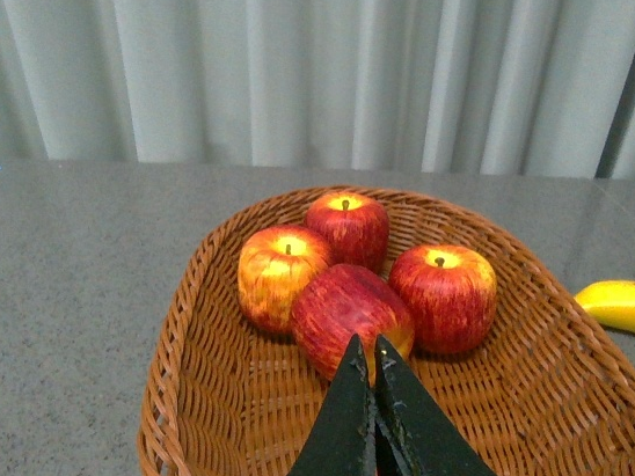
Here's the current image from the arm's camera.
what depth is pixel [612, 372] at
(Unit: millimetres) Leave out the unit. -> 229
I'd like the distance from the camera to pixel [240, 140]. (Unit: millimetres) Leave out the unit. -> 675
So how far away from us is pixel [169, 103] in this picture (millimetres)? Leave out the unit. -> 622
